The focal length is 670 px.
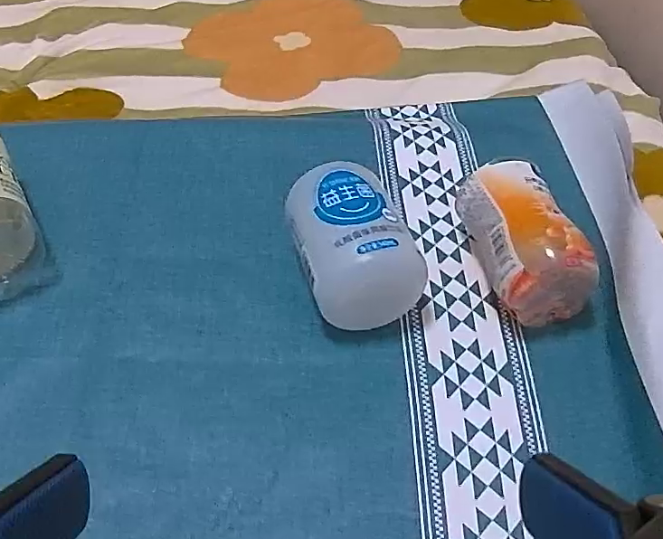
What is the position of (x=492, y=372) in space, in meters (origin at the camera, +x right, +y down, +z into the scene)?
(0.088, 0.055, 0.356)

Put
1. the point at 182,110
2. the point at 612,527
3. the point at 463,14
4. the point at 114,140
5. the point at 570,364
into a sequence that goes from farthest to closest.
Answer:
the point at 463,14 > the point at 182,110 > the point at 114,140 > the point at 570,364 > the point at 612,527

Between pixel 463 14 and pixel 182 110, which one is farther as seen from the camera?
pixel 463 14

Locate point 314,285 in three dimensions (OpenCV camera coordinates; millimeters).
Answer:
(-9, 8, 346)

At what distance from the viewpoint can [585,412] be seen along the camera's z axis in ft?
1.12

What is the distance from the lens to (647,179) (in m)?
0.62

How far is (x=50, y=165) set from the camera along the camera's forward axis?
0.45m

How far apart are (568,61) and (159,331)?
0.69m

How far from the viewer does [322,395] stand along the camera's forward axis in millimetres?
342

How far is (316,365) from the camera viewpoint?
353 millimetres

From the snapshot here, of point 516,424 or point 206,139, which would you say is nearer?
point 516,424

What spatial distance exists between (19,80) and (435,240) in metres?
0.69

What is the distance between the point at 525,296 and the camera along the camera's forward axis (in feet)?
1.14

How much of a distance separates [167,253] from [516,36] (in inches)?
27.69

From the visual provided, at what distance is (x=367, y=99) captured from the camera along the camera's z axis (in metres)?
0.81

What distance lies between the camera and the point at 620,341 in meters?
0.37

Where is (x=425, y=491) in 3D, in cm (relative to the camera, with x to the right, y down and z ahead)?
(4.6, 10.6, 31.0)

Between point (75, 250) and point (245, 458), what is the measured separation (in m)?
0.17

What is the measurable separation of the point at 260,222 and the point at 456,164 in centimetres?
14.7

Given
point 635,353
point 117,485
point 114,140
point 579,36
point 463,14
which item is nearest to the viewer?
point 117,485

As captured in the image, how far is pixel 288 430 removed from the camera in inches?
12.90

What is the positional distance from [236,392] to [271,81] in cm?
57.8

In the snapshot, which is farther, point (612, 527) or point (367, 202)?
point (367, 202)
